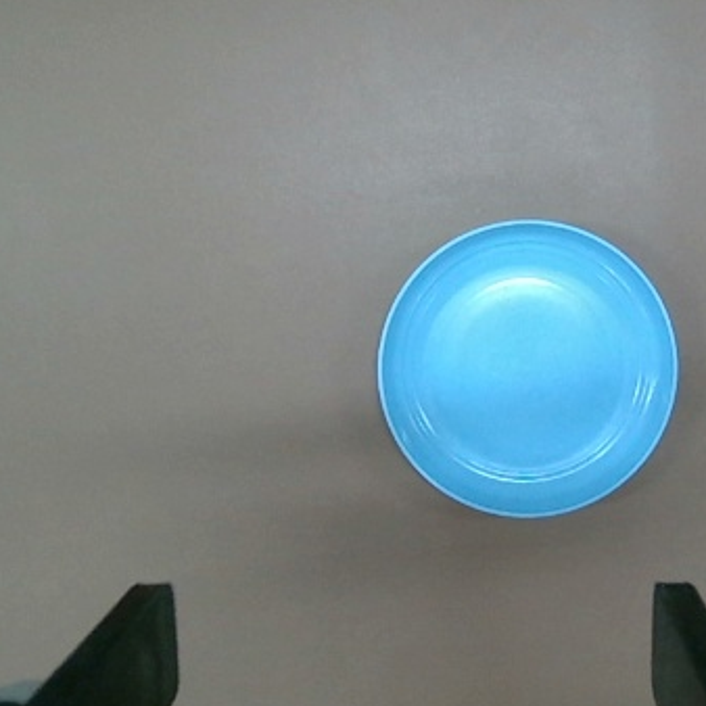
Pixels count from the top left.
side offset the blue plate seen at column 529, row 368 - 51 mm to the right
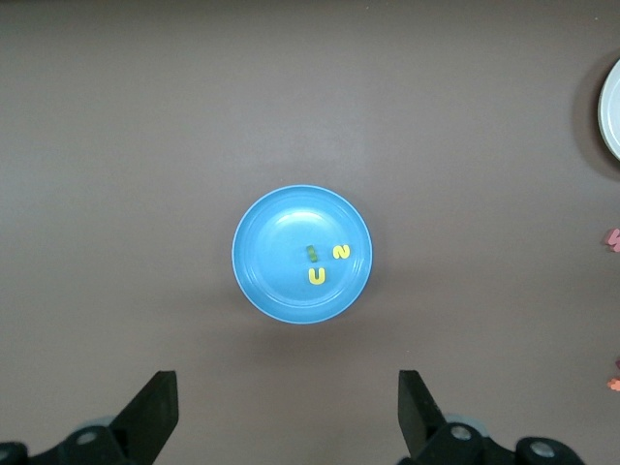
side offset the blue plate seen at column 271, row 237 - 50 mm to the left
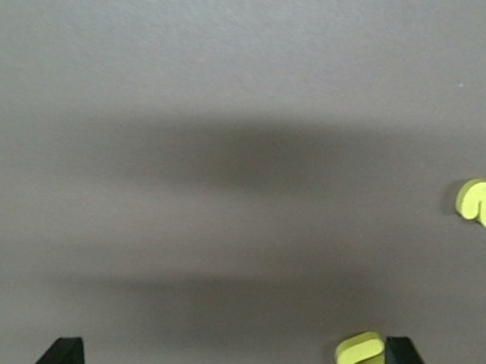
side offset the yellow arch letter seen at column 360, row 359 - 55 mm to the right
